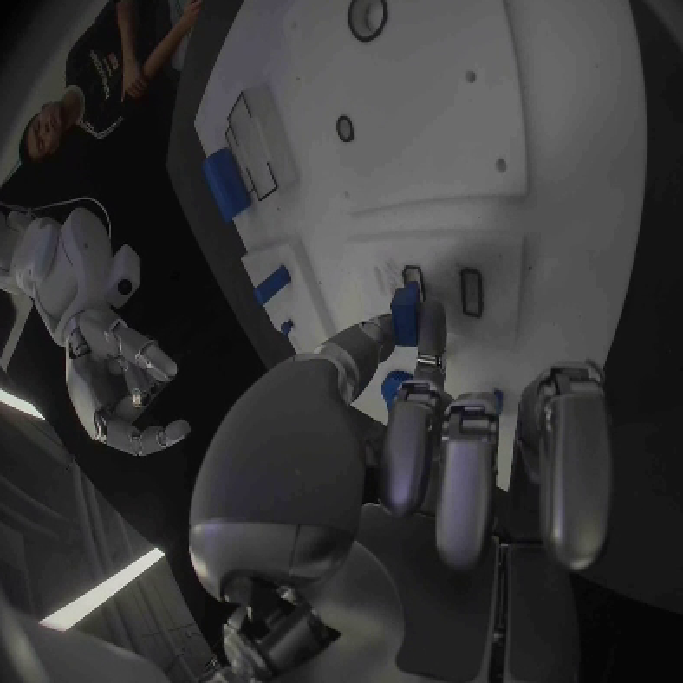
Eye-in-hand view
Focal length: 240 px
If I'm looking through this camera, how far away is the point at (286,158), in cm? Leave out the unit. 16.1
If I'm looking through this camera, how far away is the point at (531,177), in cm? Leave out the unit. 6.9
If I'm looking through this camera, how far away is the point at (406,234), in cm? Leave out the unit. 12.9
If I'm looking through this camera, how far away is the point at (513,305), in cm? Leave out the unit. 9.6
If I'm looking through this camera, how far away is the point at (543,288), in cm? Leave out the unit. 8.6
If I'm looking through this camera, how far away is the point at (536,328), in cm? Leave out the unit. 9.8
